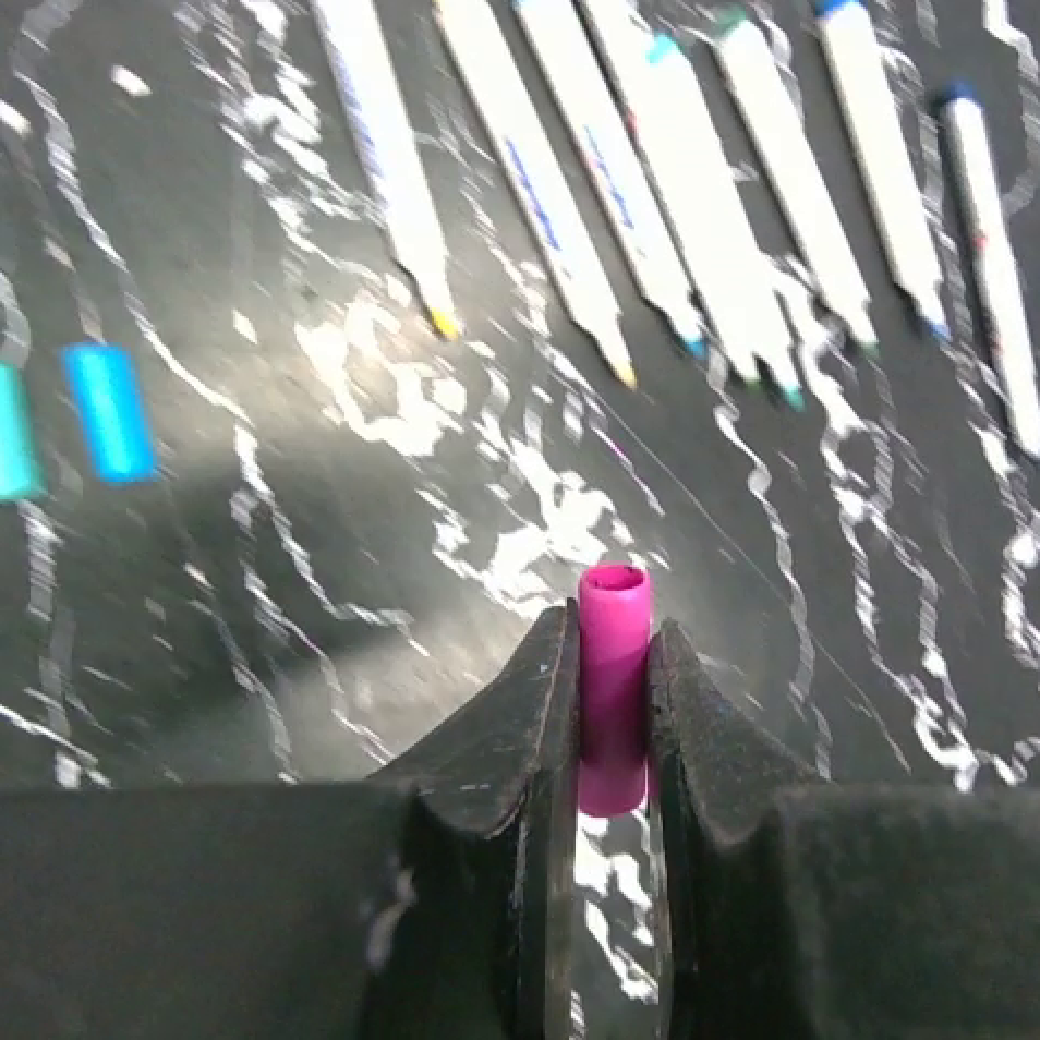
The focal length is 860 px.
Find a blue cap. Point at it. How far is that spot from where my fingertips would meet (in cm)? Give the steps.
Where the fingertips would meet: at (614, 631), depth ≈ 14.9 cm
Blue cap: at (101, 369), depth ≈ 19.6 cm
Forward = object depth - fingertip depth = 19.6 - 14.9 = 4.7 cm
Right of the fingertips ≈ -11.9 cm
Down from the fingertips ≈ -5.4 cm
Total distance = √(forward² + right² + down²) = √(4.7² + (-11.9)² + (-5.4)²) = 13.9 cm
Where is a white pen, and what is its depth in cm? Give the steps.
Location: (997, 275)
Edge pixels: (957, 86), (1035, 459)
Size in the image = √((1035 - 957)² + (459 - 86)²) = 381 px
Physical size ≈ 13.3 cm
Distance from the camera = focal length × physical size / size in the image = 860 × 13.3 / 381 = 30.0 cm
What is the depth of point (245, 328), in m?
0.213
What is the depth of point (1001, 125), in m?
0.297
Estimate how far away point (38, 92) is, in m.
0.193
